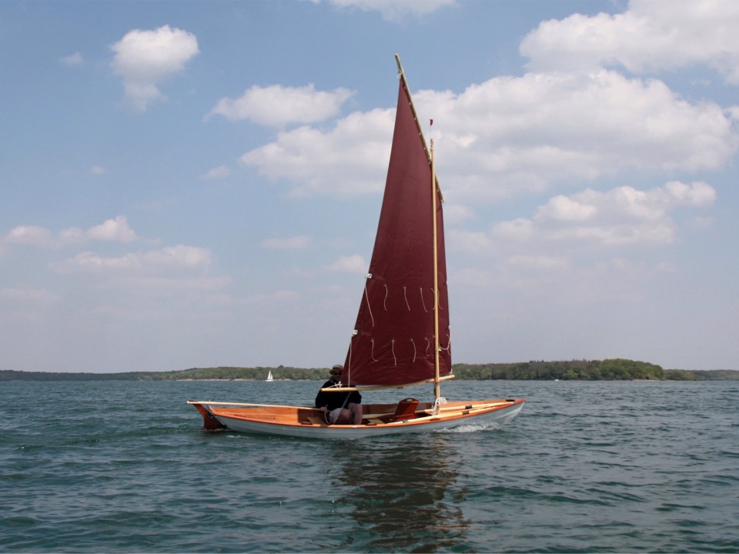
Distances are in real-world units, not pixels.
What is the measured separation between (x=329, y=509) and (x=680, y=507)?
6923 millimetres

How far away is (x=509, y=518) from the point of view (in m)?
11.0

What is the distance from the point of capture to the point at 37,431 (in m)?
24.3

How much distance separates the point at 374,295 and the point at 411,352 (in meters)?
2.56

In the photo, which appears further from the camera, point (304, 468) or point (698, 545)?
point (304, 468)

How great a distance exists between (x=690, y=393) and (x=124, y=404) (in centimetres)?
5120

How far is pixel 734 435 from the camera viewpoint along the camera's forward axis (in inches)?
903

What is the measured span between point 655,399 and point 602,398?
423cm

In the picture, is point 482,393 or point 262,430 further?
point 482,393

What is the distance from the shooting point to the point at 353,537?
32.6ft

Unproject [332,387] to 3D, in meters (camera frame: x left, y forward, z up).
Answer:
(1.32, 21.27, -3.90)

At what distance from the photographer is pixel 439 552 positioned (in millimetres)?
9179

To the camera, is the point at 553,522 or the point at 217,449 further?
the point at 217,449

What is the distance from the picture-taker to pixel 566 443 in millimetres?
20557

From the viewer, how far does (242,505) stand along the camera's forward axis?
12.0m

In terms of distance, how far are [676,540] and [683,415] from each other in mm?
24965

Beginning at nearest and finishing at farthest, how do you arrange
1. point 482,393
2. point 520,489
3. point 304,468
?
point 520,489 → point 304,468 → point 482,393

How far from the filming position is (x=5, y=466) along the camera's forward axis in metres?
16.4

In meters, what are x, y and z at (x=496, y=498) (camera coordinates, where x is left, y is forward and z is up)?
(-2.62, 12.47, -4.60)

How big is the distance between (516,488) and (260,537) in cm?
604

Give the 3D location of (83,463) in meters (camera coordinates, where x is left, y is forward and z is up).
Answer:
(7.97, 16.79, -5.20)

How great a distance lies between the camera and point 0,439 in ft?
71.3

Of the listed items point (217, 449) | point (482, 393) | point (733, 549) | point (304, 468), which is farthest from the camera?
point (482, 393)
